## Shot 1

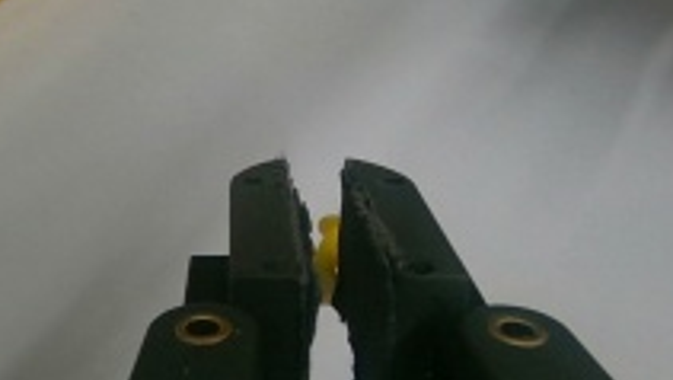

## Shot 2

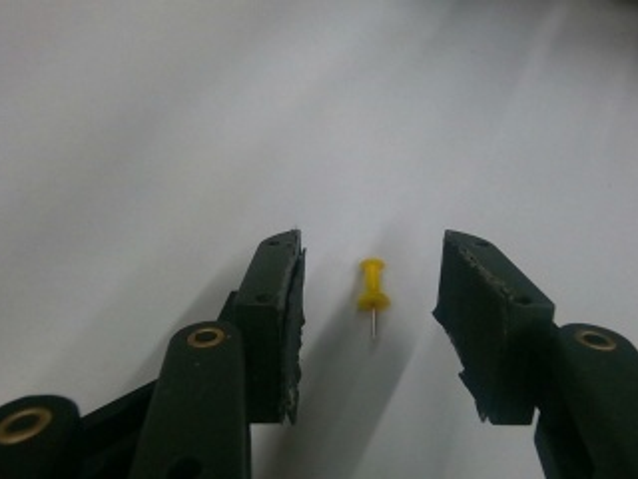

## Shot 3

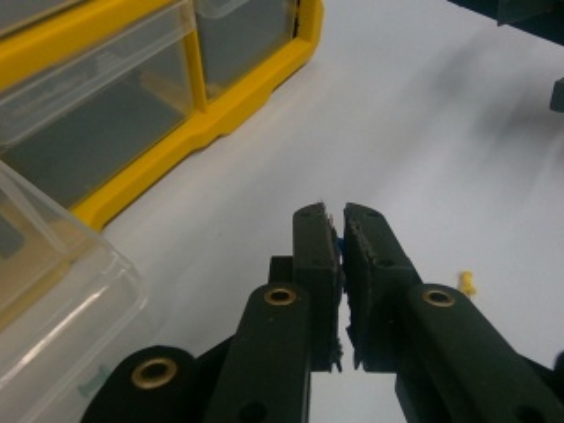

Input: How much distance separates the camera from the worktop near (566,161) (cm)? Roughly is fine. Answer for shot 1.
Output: The depth is 26 cm.
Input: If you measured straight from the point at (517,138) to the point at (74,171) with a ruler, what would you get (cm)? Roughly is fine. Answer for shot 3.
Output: ~33 cm
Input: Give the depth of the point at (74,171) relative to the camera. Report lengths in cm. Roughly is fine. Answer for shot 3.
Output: I'd estimate 21 cm.
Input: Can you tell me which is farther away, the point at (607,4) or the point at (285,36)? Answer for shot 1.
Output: The point at (607,4) lies farther out.
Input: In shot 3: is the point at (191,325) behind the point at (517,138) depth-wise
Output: no
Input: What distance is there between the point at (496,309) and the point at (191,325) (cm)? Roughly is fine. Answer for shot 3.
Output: Straight line: 18 cm.
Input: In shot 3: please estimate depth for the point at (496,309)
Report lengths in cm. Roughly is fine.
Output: I'd say 22 cm.
